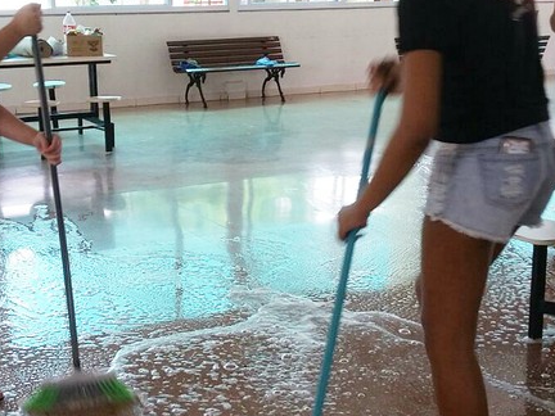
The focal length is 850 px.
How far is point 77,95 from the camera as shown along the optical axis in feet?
31.0

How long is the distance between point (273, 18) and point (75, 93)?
8.76 ft

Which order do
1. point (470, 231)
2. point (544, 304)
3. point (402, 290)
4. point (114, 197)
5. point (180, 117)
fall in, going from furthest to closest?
point (180, 117) → point (114, 197) → point (402, 290) → point (544, 304) → point (470, 231)

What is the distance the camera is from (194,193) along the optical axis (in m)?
5.40

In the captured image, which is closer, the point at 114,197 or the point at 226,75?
the point at 114,197

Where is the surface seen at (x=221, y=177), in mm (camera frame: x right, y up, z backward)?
(-384, 208, -5839)

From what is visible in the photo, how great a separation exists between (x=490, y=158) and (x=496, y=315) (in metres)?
1.78

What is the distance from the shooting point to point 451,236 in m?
1.77

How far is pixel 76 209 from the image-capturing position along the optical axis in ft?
16.4

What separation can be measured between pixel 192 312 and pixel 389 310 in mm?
789

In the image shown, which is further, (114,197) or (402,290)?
(114,197)

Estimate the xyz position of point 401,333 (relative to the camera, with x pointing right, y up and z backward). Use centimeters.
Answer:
(46, -46, -317)

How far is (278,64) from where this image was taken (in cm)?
992

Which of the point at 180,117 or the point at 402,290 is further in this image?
the point at 180,117

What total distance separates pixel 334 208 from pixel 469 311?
325 cm

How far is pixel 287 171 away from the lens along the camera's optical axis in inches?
239

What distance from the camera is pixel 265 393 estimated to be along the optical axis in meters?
2.70

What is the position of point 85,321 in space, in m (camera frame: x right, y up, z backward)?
(-0.75, -0.44, -3.29)

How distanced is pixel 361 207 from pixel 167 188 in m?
3.91

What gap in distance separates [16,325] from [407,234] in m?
2.11

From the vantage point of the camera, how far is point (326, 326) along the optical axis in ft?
10.6

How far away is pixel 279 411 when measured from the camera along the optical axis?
2.59 m

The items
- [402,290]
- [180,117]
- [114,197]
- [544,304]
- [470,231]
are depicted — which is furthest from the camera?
[180,117]
